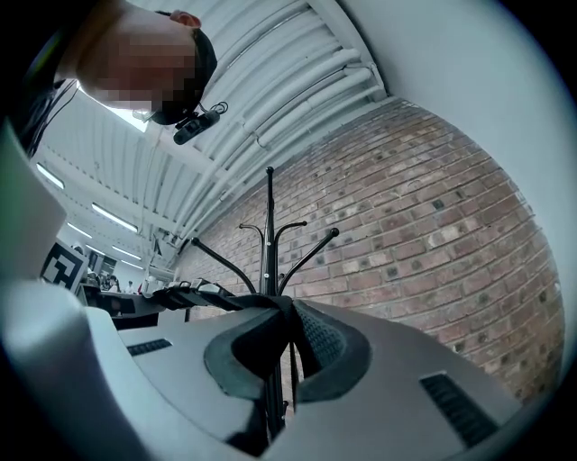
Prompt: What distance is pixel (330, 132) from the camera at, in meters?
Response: 0.937 m

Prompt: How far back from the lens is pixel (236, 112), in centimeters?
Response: 100.4 cm

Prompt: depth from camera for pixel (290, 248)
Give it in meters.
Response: 0.697 m

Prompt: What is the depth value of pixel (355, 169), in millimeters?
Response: 642 mm

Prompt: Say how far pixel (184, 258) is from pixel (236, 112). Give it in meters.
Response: 2.637 m

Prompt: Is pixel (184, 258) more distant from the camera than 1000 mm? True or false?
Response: true

